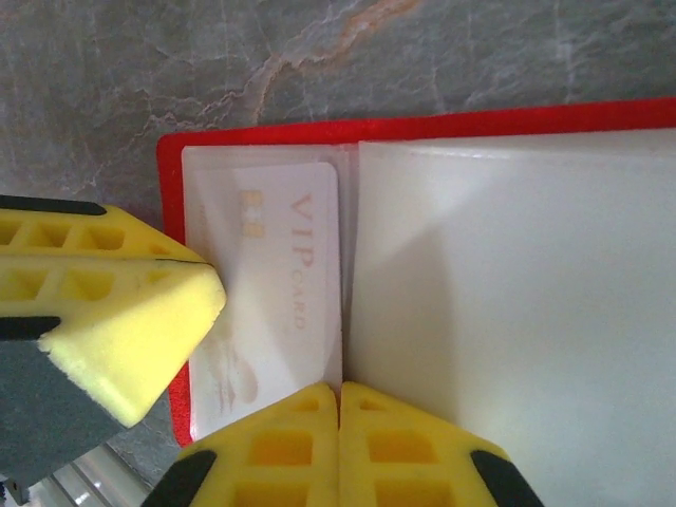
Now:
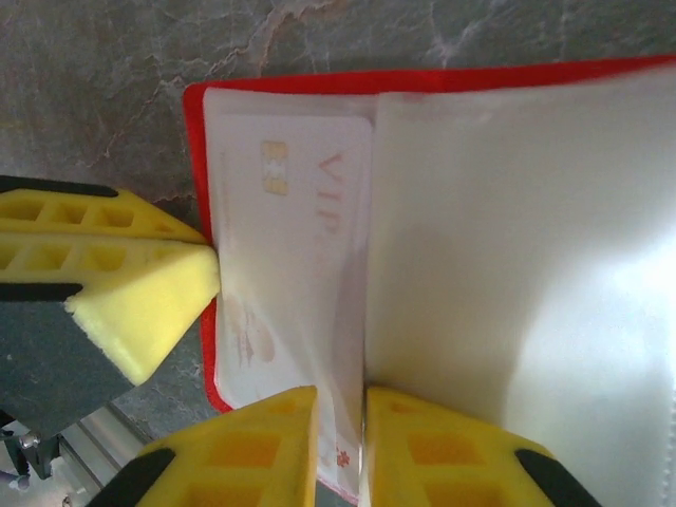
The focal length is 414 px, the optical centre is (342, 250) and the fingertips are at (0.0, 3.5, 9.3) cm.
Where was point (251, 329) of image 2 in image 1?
[233, 372]
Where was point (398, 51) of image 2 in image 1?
[400, 112]
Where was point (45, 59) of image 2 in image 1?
[28, 81]
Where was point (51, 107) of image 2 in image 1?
[34, 129]
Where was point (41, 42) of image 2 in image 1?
[24, 63]
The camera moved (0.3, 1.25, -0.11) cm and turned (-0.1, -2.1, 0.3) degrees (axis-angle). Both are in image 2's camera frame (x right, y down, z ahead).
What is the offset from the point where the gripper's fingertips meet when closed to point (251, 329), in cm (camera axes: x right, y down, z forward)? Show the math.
Same point in image 1: (233, 372)
Lens distortion: small
Corrected for the turn = (233, 372) rotated by (0.1, 2.1, -0.3) degrees = (250, 371)
Disparity in y = 371 − 329 = 42 px
Pixels from centre = 371 − 250 = 121 px
Depth = (focal length × move down − pixels from centre × move ahead) / disparity = (414 × 1.25 − 121 × (-0.11)) / 42 = (517.5 − (-13.31)) / 42 = 530.81 / 42 = 12.6 cm
Right of the camera = (x − centre x) × depth / focal length = (251 − 342) × 12.6 / 414 = -2.8 cm
Down from the camera = (y − centre y) × depth / focal length = (329 − 250) × 12.6 / 414 = 2.4 cm
From the fingertips = (right, down, depth) − fingertips = (-2.8, 2.4, 12.6) − (0.0, 3.5, 9.3) = (-2.8, -1.1, 3.3) cm
Between the fingers? no
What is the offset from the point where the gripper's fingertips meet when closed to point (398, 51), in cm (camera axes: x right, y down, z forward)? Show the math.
Same point in image 1: (400, 112)
Lens distortion: small
Corrected for the turn = (400, 112) rotated by (0.1, 2.1, -0.3) degrees = (415, 110)
Disparity in y = 110 − 51 = 59 px
Pixels from centre = 110 − 250 = -140 px
Depth = (focal length × move down − pixels from centre × move ahead) / disparity = (414 × 1.25 − (-140) × (-0.11)) / 59 = (517.5 − 15.4) / 59 = 502.1 / 59 = 8.5 cm
Right of the camera = (x − centre x) × depth / focal length = (398 − 342) × 8.5 / 414 = 1.1 cm
Down from the camera = (y − centre y) × depth / focal length = (51 − 250) × 8.5 / 414 = -4.1 cm
From the fingertips = (right, down, depth) − fingertips = (1.1, -4.1, 8.5) − (0.0, 3.5, 9.3) = (1.1, -7.6, -0.8) cm
Between the fingers? no
